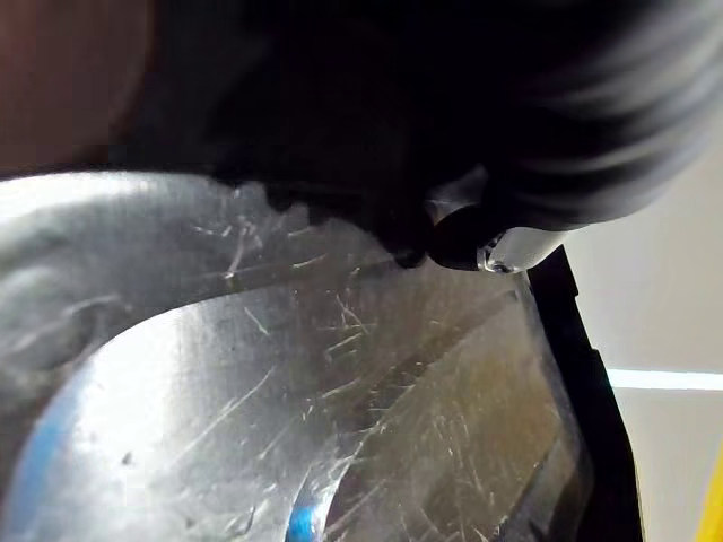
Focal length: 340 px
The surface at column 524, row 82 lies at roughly 46 millimeters from the camera.
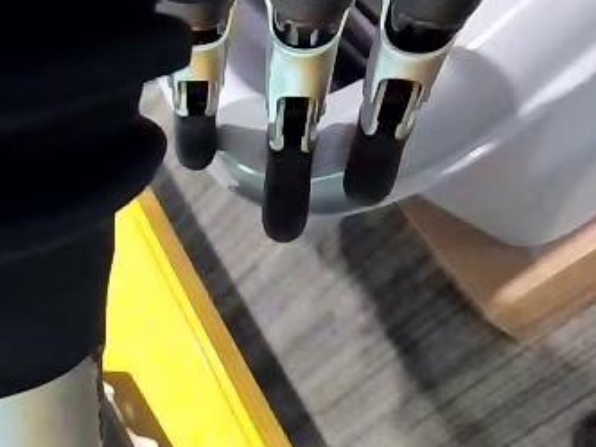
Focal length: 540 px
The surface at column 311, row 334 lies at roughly 681 millimeters from the camera.
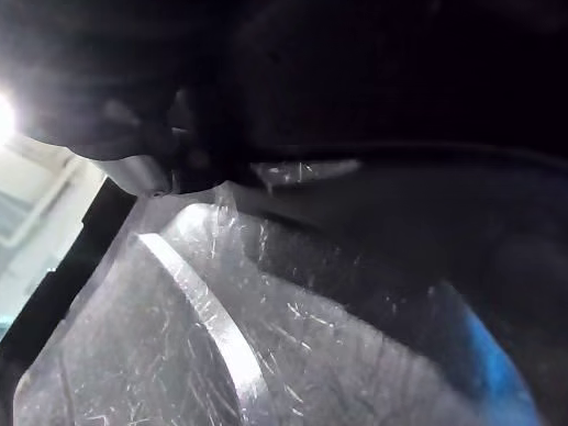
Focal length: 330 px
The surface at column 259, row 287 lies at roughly 95 millimeters from the camera.
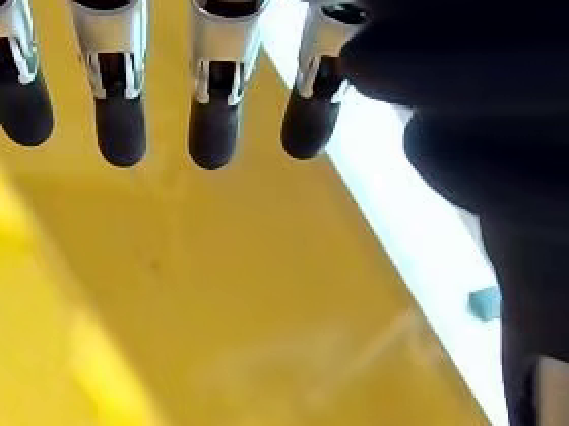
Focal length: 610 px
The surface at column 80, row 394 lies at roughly 372 millimeters from the camera.
